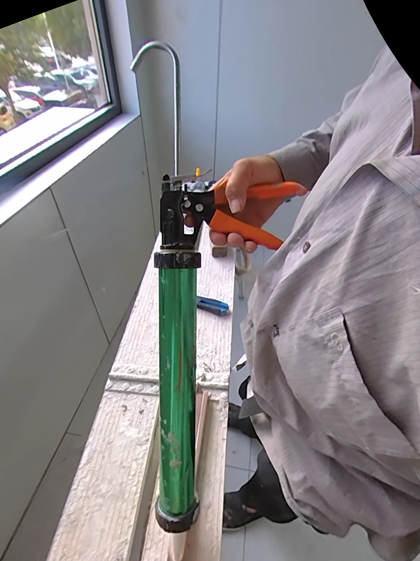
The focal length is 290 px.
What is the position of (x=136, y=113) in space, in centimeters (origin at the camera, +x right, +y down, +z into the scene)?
(-35.2, -80.4, 140.3)

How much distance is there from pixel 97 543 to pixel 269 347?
433mm

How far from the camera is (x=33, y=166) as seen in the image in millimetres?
1041

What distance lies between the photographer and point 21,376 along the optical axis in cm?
118.8

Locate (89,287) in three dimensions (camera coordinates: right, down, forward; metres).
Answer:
(-0.556, 0.034, 1.346)

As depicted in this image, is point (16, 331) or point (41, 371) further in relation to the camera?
point (41, 371)

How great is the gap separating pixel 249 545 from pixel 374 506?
958mm

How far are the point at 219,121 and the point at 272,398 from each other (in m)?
1.595

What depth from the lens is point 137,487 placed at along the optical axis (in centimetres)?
50.7

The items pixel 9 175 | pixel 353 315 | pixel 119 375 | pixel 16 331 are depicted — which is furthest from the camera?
pixel 16 331

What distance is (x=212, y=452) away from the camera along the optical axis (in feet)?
1.795

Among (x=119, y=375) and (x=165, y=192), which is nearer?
(x=165, y=192)

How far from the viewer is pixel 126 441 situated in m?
0.555

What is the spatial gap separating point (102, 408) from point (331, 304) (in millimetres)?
541

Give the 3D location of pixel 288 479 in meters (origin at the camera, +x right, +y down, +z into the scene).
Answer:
(0.098, 0.247, 0.362)

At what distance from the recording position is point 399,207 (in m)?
0.175

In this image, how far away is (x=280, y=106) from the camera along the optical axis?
1730 millimetres

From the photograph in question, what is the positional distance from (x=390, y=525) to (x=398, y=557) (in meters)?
0.075

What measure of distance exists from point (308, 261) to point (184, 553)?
19.66 inches

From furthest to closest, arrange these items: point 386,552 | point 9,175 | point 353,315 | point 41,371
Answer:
point 41,371
point 9,175
point 386,552
point 353,315

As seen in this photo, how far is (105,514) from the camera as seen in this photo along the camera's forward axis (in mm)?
480

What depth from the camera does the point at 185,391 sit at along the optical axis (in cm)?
40.1

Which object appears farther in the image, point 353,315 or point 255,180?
point 255,180
